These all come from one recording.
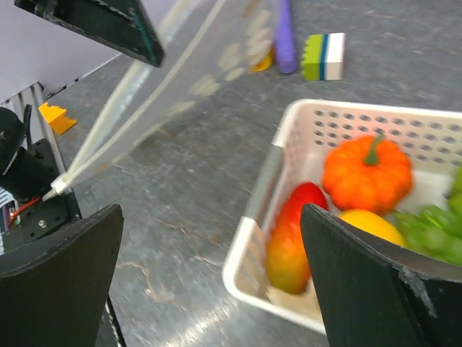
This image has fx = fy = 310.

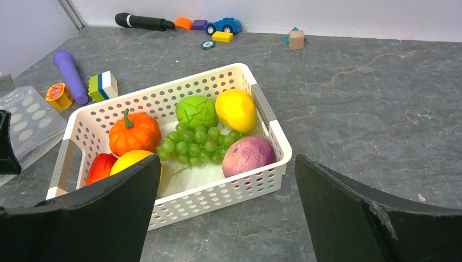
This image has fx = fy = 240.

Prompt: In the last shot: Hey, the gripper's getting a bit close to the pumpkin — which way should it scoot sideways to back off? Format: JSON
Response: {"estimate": "right"}

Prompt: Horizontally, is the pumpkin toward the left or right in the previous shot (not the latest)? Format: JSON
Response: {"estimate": "right"}

